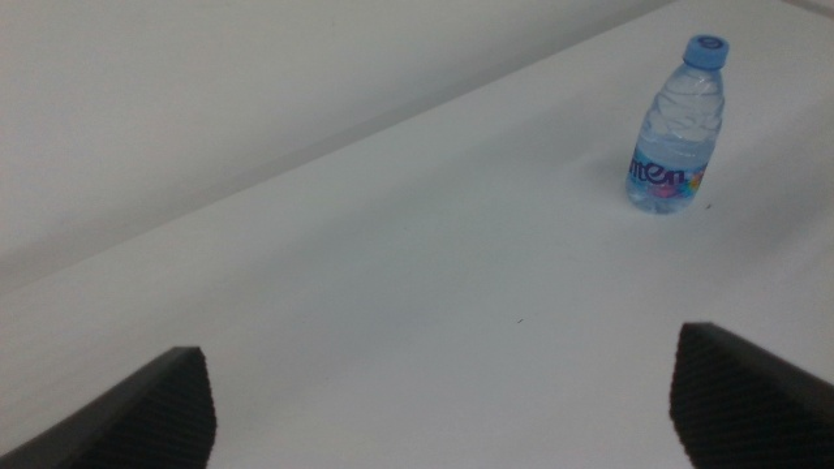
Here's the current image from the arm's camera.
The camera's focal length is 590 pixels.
Please say distance from gripper finger tip until the bottle at x=674, y=128. Round it. Answer: About 0.45 m.
